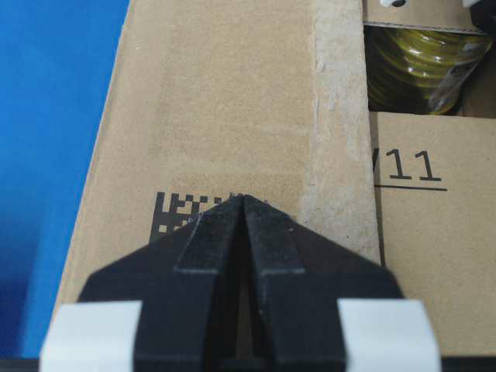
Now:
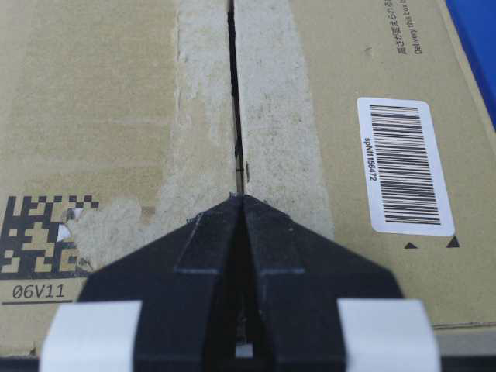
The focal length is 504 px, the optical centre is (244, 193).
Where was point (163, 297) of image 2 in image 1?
on the gripper
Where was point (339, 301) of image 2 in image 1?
on the gripper
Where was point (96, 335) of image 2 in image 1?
on the gripper
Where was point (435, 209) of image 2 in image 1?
out of view
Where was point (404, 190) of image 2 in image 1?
out of view
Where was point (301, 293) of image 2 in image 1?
on the gripper
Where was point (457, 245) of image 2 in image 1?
out of view
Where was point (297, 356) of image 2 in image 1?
on the gripper
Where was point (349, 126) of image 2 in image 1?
out of view
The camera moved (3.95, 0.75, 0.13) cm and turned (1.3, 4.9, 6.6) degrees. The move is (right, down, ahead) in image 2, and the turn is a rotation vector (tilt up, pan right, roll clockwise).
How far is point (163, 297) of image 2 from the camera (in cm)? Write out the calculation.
Match in image 1: it moves with the camera, so can't triangulate
Depth ≈ 8.7 cm
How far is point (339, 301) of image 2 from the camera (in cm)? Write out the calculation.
Match in image 1: it moves with the camera, so can't triangulate
Depth ≈ 8.5 cm
